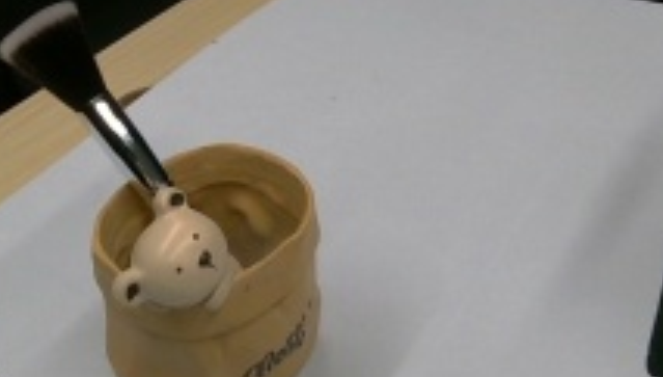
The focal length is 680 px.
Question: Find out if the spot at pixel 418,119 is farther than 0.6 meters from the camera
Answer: no

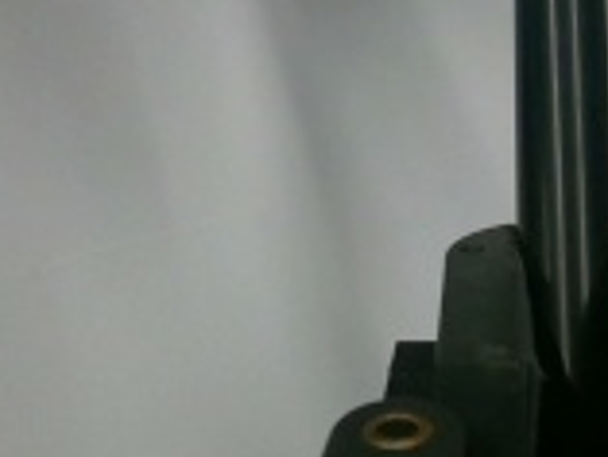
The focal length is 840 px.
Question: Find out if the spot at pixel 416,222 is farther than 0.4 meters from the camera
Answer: no

